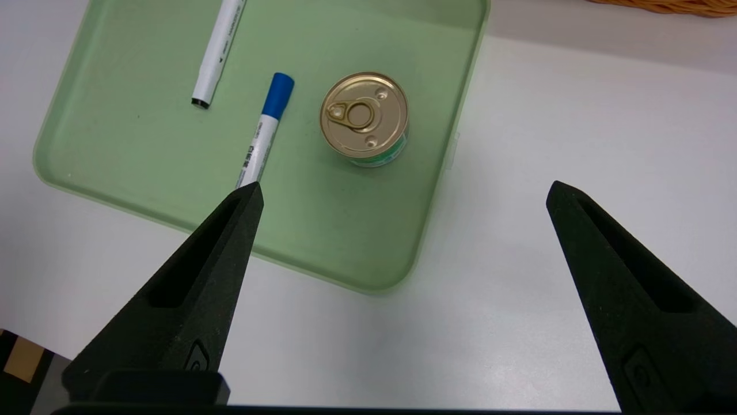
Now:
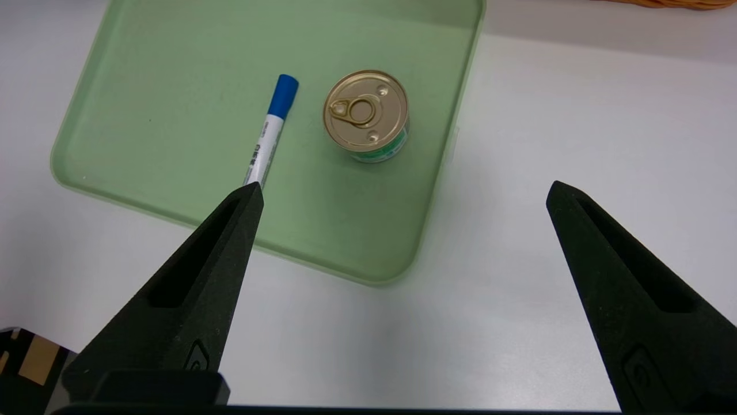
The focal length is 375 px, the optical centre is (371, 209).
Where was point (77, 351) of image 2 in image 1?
[64, 353]
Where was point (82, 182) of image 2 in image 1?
[68, 180]
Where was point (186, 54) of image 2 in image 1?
[176, 48]
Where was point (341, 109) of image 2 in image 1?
[338, 112]
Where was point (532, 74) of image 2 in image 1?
[535, 79]
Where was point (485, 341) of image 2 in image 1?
[482, 351]
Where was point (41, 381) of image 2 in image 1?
[28, 379]
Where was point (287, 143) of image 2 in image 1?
[282, 144]
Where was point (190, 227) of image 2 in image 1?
[181, 230]
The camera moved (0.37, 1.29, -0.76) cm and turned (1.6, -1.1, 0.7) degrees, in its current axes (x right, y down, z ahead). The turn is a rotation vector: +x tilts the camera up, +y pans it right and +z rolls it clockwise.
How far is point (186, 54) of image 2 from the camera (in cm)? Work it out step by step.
In image 1: (176, 48)
Lens distortion: small
Without the rotation = (176, 48) rotated by (-1.6, 1.1, -0.7) degrees = (185, 64)
Parallax in y = 64 - 54 = 10 px
Pixels from centre = 64 - 209 = -145 px
Depth = (focal length * move down - pixels from centre * move ahead) / parallax = (375 * 1.29 - (-145) * (-0.76)) / 10 = (483.75 - 110.2) / 10 = 373.55 / 10 = 37.4 cm
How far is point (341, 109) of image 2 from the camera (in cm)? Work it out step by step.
In image 1: (338, 112)
Lens distortion: small
Without the rotation = (338, 112) rotated by (-1.6, 1.1, -0.7) degrees = (344, 124)
Parallax in y = 124 - 109 = 15 px
Pixels from centre = 124 - 209 = -85 px
Depth = (focal length * move down - pixels from centre * move ahead) / parallax = (375 * 1.29 - (-85) * (-0.76)) / 15 = (483.75 - 64.6) / 15 = 419.15 / 15 = 27.9 cm
